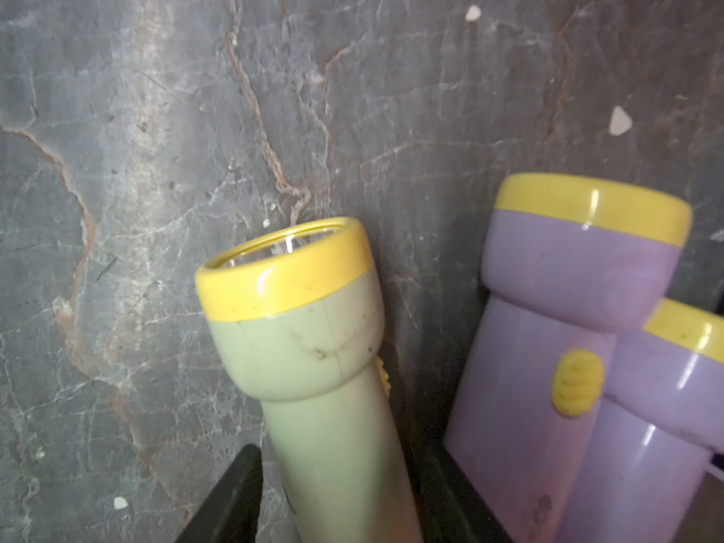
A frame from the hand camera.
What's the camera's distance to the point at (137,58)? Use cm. Close to 9.7 centimetres.
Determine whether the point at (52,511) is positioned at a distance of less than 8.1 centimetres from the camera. no
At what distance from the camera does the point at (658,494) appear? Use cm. 11.1 centimetres, roughly.
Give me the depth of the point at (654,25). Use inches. 4.9 inches.
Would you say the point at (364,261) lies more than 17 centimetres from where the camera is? no
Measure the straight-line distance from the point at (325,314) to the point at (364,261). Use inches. It's about 0.6 inches.
